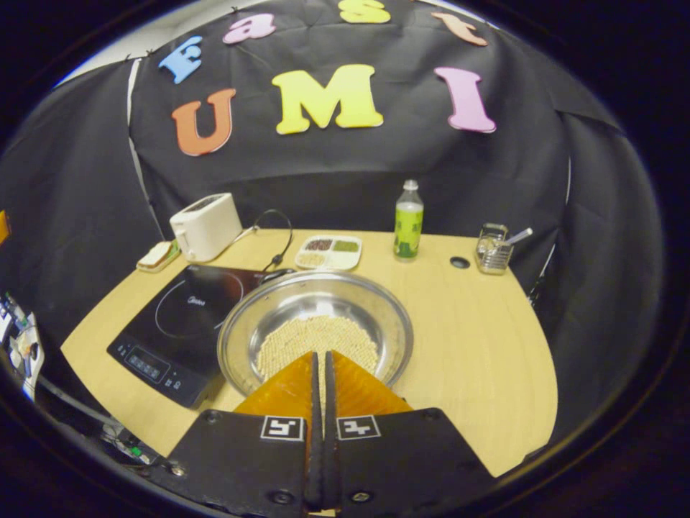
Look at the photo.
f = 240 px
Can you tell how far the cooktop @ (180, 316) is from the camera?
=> 32.5 cm
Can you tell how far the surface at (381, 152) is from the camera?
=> 67.3 cm
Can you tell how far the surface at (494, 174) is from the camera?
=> 61.8 cm
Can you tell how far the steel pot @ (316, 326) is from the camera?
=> 37.3 cm
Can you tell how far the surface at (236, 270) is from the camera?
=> 45.6 cm
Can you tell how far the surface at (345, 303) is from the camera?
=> 39.5 cm
